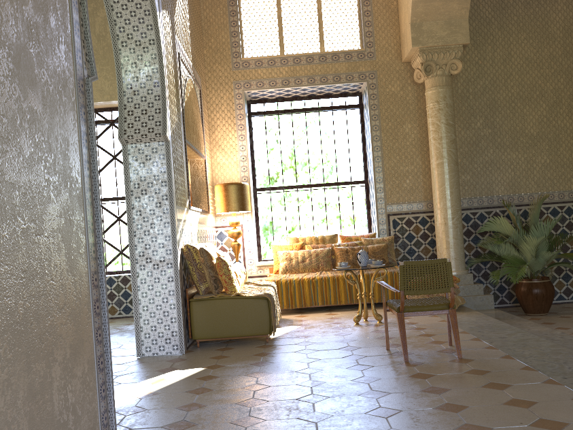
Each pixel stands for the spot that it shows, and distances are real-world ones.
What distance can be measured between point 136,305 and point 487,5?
34.3 feet

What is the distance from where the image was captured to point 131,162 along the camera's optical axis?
8.75 metres

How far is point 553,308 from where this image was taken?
13.0 meters

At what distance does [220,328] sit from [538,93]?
9347 millimetres

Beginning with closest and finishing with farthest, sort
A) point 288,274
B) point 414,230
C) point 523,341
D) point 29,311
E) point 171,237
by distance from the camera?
point 29,311, point 523,341, point 171,237, point 288,274, point 414,230

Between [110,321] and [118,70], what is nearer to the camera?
[118,70]

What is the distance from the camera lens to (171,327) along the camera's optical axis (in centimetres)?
867

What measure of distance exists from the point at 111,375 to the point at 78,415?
743mm

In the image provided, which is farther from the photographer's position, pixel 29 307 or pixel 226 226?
pixel 226 226

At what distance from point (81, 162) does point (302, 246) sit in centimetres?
863

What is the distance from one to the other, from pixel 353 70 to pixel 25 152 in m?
10.8

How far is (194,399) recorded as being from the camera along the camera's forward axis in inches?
241

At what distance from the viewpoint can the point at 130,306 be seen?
1368 centimetres

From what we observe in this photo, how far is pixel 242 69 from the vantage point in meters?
13.8

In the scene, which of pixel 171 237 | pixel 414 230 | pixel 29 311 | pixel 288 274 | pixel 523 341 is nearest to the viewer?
pixel 29 311

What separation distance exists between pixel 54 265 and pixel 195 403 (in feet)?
7.89

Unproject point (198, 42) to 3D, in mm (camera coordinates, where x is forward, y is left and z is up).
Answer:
(13034, 1898, 3694)

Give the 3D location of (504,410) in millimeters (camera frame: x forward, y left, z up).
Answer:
(5073, -1847, -1660)

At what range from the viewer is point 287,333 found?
392 inches

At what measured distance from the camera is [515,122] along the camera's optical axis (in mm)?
13758

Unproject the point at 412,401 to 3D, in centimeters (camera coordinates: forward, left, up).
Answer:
(554, -117, -172)

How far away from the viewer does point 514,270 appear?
11.4 metres

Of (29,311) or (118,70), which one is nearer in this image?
(29,311)
